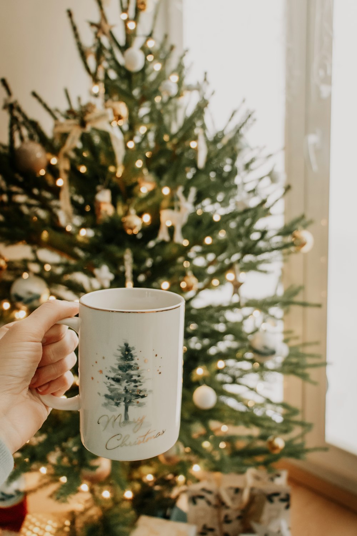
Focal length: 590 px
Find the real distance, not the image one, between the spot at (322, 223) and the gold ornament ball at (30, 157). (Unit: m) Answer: 0.78 m.
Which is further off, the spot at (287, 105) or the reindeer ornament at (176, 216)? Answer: The spot at (287, 105).
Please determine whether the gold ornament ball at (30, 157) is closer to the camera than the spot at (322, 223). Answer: Yes.
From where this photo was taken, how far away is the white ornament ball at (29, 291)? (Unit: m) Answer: 1.22 m.
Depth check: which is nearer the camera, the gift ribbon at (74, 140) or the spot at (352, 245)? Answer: The gift ribbon at (74, 140).
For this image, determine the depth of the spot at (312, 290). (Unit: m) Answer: 1.63 m.
